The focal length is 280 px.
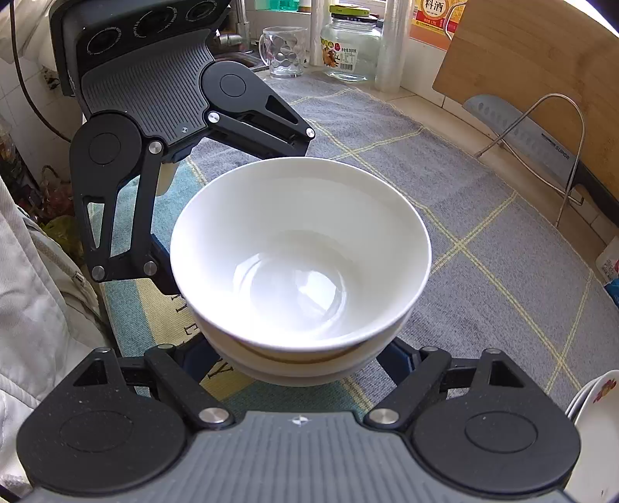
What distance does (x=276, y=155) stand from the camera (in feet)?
0.562

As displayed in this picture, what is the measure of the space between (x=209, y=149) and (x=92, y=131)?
0.645 feet

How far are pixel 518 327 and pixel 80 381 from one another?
0.880 feet

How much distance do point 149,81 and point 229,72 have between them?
5.1 centimetres

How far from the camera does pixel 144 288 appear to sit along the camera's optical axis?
20.1 centimetres

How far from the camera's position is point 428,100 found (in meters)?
0.426

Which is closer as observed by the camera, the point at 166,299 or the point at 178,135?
the point at 178,135

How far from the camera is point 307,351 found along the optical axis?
7.6 centimetres

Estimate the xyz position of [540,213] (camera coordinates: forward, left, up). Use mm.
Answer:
(263, -305, 64)

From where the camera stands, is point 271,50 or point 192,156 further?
point 271,50

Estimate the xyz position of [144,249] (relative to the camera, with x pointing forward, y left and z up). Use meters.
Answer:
(0.125, 0.073, 0.007)

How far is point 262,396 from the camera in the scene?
156 millimetres

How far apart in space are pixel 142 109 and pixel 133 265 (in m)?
0.083

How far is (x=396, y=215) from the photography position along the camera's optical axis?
0.123 meters

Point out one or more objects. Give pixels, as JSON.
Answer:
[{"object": "wire rack", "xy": [542, 139]}, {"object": "patterned dish", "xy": [596, 406]}, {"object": "glass mug", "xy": [284, 50]}]

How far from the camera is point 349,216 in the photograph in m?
0.142

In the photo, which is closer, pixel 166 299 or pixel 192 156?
pixel 166 299

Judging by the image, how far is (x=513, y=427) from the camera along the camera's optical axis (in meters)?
0.041
